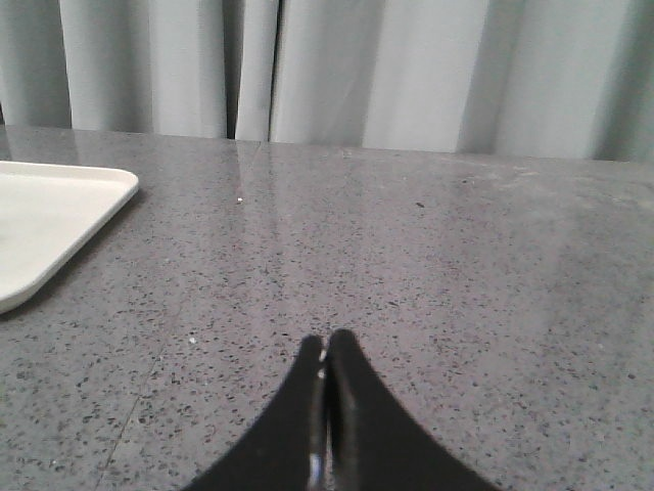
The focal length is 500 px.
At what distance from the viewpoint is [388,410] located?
80 mm

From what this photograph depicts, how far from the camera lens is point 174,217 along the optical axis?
398mm

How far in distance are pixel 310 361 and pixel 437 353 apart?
0.590 feet

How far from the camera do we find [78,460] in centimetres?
19.0

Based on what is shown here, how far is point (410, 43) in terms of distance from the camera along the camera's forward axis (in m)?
0.607

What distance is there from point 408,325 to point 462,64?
41.3 cm

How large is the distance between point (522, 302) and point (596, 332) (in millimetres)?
43

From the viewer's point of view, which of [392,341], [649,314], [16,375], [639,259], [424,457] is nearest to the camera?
[424,457]

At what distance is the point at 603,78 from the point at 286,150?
383 millimetres

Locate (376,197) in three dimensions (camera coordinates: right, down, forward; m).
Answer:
(0.049, -0.033, 0.469)

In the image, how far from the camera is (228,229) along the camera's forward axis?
38.5 cm

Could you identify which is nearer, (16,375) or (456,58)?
(16,375)

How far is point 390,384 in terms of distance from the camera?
23.9cm

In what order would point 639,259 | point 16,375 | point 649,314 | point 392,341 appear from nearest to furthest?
point 16,375 → point 392,341 → point 649,314 → point 639,259

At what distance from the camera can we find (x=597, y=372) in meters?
0.257

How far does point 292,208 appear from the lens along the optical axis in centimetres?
43.2

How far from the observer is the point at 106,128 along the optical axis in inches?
24.85

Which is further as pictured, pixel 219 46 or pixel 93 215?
pixel 219 46

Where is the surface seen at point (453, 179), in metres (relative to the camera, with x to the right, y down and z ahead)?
(0.137, -0.057, 0.534)

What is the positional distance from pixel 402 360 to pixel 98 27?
536 mm

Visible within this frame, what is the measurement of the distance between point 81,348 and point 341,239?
0.637ft

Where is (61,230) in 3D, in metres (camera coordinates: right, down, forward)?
(-0.184, -0.002, 0.357)

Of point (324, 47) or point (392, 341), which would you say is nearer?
point (392, 341)
